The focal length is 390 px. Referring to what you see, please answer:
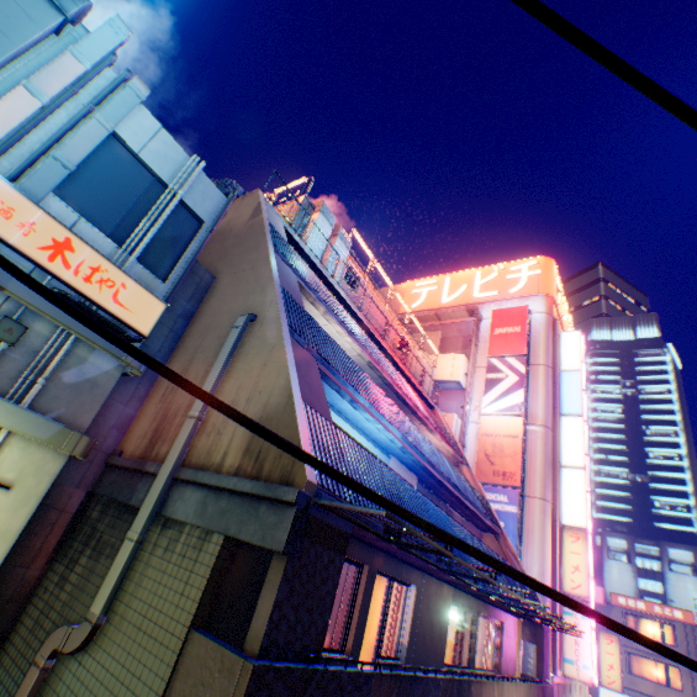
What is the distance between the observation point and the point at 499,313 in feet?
101

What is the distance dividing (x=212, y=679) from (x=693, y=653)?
47.0 meters

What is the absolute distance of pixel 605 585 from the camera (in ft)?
199

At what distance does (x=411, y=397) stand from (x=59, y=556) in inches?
524

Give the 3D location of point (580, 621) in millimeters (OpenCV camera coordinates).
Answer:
(11789, 13863, 20825)

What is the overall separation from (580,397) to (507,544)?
40.6 feet

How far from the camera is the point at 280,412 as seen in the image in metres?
6.44

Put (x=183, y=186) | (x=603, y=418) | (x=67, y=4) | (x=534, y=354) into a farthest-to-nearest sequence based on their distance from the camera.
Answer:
(x=603, y=418)
(x=534, y=354)
(x=183, y=186)
(x=67, y=4)

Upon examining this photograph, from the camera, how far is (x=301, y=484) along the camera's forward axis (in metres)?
5.42

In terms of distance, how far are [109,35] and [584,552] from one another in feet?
92.8

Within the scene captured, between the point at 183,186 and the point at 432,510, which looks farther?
the point at 432,510

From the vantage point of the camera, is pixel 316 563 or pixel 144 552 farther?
pixel 144 552

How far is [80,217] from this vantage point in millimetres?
5888

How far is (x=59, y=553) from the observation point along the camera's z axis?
7.48 m

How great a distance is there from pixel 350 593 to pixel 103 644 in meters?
4.82

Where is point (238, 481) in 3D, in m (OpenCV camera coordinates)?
(-1.64, 1.98, 5.91)

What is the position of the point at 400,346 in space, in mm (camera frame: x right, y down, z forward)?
(3216, -174, 24758)

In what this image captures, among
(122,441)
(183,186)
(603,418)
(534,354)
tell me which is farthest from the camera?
(603,418)

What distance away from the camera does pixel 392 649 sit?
997 centimetres

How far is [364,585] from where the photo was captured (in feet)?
28.2

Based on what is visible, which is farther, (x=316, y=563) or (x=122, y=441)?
(x=122, y=441)

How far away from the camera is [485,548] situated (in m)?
14.0

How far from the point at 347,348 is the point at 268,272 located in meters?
5.87
